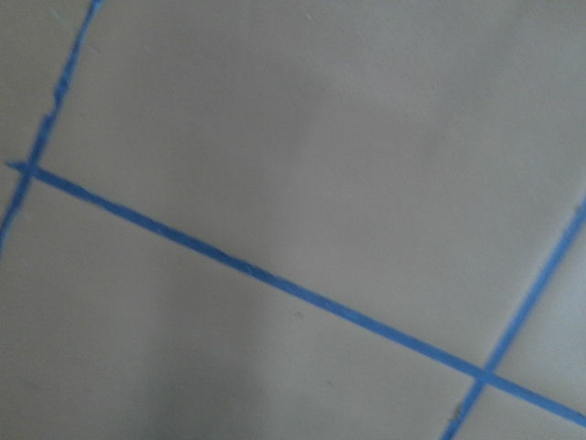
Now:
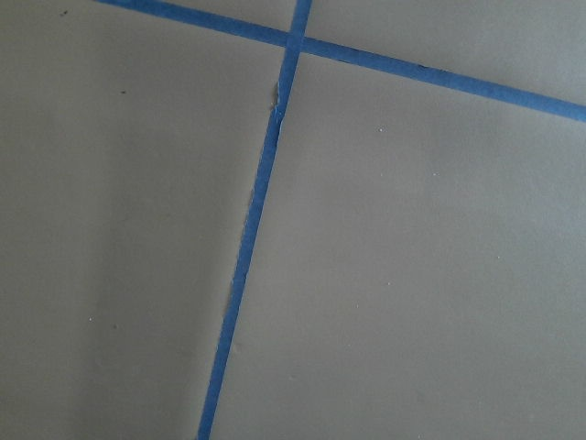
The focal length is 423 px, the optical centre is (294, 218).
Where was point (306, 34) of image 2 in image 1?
[495, 371]
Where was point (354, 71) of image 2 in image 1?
[527, 406]
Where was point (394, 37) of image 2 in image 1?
[565, 386]
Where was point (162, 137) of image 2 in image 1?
[354, 424]
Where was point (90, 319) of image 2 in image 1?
out of view
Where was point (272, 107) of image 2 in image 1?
[453, 419]
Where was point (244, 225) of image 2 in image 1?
out of view
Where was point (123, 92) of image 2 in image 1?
[331, 383]
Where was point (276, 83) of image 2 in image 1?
[462, 402]
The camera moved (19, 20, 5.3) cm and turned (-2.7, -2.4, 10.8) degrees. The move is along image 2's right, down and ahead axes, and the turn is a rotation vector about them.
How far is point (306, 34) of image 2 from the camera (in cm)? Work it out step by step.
Same point in image 1: (495, 371)
Lens distortion: small
With the camera's turn undone = (495, 371) rotated by (2.7, 2.4, -10.8) degrees = (538, 310)
Shift in y = 310 − 34 = 276 px
Pixels from centre = 310 − 218 = 92 px
Depth = (focal length × move down − pixels from centre × move ahead) ÷ shift = (423 × 20 − 92 × 5.3) ÷ 276 = (8460 − 487.6) ÷ 276 = 7972.4 ÷ 276 = 28.9 cm
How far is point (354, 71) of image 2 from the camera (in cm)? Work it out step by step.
Same point in image 1: (527, 406)
Lens distortion: small
With the camera's turn undone = (527, 406) rotated by (2.7, 2.4, -10.8) degrees = (576, 339)
Shift in y = 339 − 71 = 268 px
Pixels from centre = 339 − 218 = 121 px
Depth = (focal length × move down − pixels from centre × move ahead) ÷ shift = (423 × 20 − 121 × 5.3) ÷ 268 = (8460 − 641.3) ÷ 268 = 7818.7 ÷ 268 = 29.2 cm
